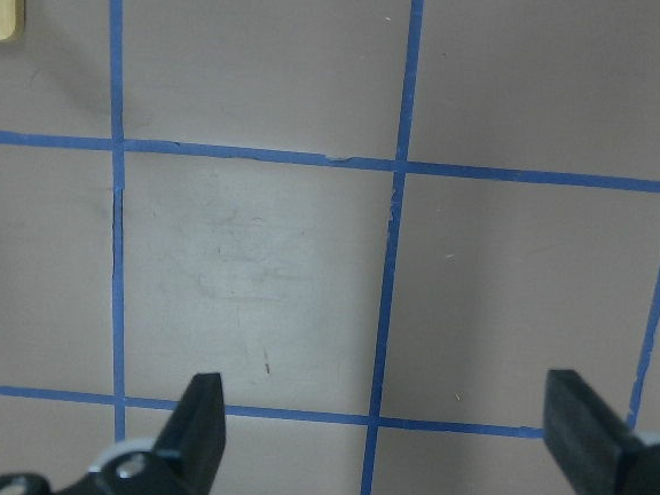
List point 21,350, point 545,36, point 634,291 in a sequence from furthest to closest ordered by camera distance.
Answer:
point 21,350
point 634,291
point 545,36

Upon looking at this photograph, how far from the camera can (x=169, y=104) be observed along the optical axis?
0.45 m

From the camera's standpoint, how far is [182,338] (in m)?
0.49

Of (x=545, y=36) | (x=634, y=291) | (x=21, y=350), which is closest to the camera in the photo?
(x=545, y=36)

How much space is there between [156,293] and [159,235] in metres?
0.05

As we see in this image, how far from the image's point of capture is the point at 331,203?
1.505 ft

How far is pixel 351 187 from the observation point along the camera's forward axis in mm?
455

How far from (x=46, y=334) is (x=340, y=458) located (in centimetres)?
29.5

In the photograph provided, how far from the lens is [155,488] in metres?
0.09

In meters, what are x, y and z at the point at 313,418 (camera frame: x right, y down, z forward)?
(-0.015, 0.160, 0.501)

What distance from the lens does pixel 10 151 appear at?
46.0cm

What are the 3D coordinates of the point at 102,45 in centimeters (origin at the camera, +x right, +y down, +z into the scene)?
(-18.4, -16.4, 44.0)

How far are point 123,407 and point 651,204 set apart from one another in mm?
505

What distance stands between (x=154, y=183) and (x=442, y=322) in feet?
0.91

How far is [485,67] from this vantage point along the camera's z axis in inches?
16.96

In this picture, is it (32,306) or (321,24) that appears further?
(32,306)

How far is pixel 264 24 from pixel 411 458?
407 millimetres

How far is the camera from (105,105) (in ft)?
1.48

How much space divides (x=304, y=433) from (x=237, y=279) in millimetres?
161

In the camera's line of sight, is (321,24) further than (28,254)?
No

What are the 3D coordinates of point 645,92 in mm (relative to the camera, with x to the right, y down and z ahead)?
(257, -126, 429)

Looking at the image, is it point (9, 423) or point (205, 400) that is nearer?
point (205, 400)

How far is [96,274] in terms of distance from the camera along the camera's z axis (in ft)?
1.57
